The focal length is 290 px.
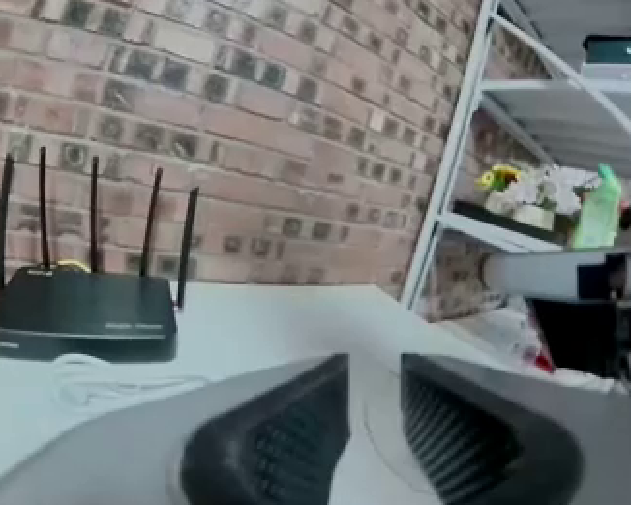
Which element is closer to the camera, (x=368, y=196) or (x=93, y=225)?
(x=93, y=225)

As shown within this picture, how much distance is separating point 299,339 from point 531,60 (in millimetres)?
1378

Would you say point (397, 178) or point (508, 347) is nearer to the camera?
point (397, 178)

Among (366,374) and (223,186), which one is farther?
(223,186)

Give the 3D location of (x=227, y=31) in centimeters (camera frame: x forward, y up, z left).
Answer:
(45.2, 40.5, 17.9)

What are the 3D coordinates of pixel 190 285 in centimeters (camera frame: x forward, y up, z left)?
(59.4, -7.1, 25.7)

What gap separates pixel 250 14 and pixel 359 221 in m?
0.535

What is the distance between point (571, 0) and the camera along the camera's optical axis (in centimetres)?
49.9

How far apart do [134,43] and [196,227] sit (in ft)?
1.175

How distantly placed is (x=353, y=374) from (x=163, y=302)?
0.306 meters

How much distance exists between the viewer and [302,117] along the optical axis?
579 millimetres

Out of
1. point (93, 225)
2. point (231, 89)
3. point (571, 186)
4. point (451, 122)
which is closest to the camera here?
point (93, 225)

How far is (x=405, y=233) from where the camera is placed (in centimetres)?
83.7

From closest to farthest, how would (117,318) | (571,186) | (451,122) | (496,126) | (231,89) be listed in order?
(117,318) < (231,89) < (571,186) < (451,122) < (496,126)

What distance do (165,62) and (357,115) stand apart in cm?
42.0

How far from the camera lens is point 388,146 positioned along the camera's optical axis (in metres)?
0.700

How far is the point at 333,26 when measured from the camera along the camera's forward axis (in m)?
0.523

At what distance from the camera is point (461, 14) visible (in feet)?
2.090

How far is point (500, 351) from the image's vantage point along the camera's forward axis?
2.929ft

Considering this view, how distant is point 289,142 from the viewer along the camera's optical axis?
0.590 metres

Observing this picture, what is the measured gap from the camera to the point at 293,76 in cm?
53.7

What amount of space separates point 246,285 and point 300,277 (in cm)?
13.7

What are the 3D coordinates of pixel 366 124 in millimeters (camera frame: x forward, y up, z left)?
(652, 309, -120)
